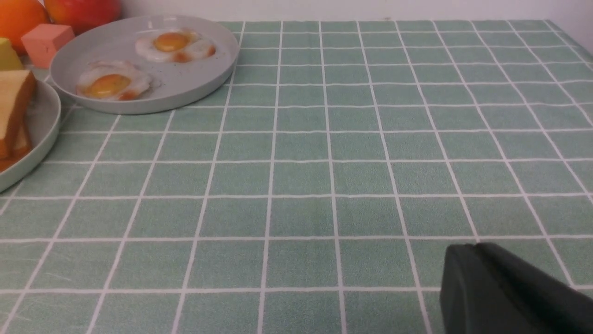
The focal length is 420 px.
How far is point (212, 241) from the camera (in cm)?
28.5
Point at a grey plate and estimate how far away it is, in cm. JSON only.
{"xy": [184, 81], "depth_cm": 42.7}
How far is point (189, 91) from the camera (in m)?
0.387
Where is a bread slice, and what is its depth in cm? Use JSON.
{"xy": [17, 80], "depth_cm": 36.8}
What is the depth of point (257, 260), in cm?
27.4
